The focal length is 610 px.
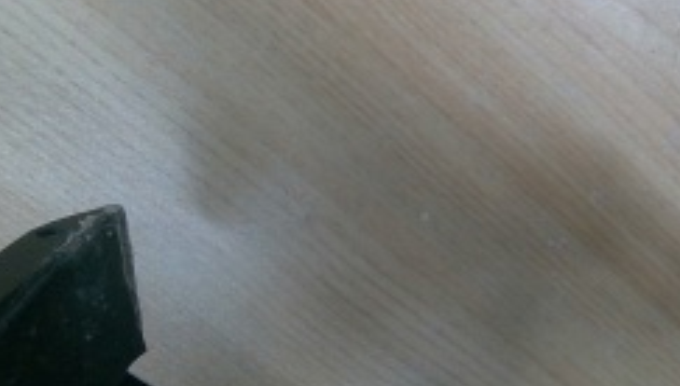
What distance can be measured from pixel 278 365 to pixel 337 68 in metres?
0.061

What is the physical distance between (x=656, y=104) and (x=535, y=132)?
22mm

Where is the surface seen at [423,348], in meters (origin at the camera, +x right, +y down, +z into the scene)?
(0.017, 0.032, 0.122)

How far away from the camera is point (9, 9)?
10.8cm

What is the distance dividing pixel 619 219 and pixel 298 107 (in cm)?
6.4

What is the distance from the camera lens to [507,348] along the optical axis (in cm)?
12.1

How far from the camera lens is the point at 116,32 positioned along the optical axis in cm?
10.8

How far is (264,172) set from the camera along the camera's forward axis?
114 millimetres

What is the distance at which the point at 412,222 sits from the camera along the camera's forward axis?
0.115m

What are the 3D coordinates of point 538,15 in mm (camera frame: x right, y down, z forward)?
(34, -31, 102)

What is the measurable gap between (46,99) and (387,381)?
0.274 ft

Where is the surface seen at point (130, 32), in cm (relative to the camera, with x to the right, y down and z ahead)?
(-3.5, -2.7, 10.8)

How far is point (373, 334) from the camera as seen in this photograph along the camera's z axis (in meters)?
0.122

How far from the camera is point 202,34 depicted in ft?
0.351

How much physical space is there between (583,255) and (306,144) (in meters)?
0.057

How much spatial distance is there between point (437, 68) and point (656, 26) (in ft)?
0.127

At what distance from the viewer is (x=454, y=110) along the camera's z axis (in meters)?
0.108

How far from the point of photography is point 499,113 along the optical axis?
10.8 cm
